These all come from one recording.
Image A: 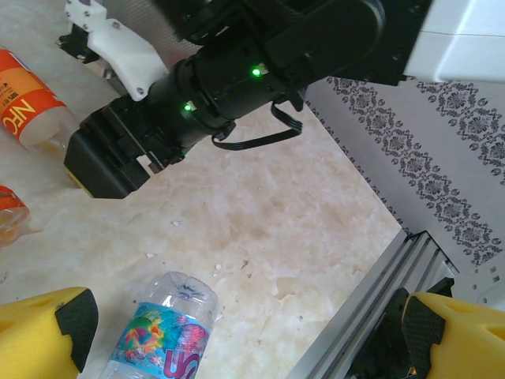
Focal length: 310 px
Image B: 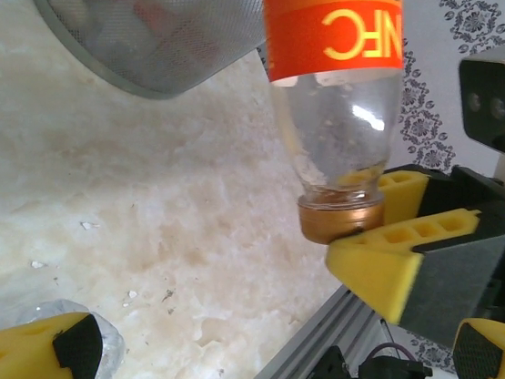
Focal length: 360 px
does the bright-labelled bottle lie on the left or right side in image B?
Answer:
right
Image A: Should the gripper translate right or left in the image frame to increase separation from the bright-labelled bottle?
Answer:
right
